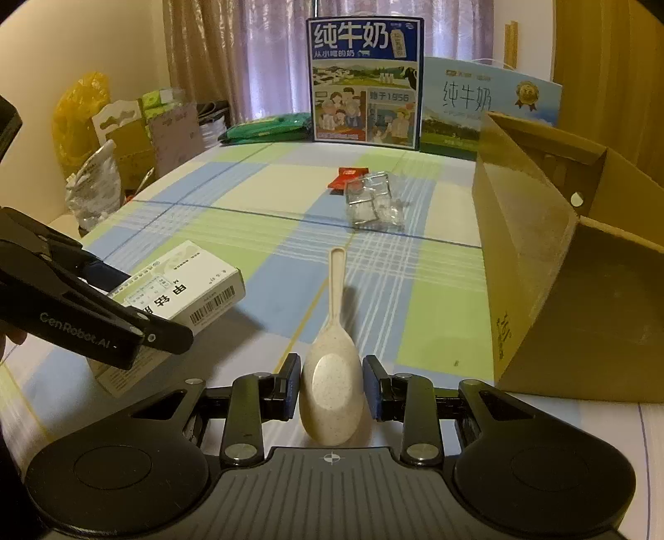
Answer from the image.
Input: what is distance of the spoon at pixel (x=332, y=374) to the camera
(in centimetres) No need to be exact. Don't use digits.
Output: thirteen centimetres
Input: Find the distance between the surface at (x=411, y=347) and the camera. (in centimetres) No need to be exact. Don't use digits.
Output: twenty-two centimetres
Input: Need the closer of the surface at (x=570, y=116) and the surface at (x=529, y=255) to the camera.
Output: the surface at (x=529, y=255)
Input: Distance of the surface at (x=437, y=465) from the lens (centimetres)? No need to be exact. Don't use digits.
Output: five centimetres
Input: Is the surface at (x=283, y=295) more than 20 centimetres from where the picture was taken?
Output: yes
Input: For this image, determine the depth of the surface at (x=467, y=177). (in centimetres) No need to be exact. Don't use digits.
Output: forty-seven centimetres
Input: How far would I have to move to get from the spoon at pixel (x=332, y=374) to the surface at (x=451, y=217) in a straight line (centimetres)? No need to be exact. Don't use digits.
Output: thirty centimetres
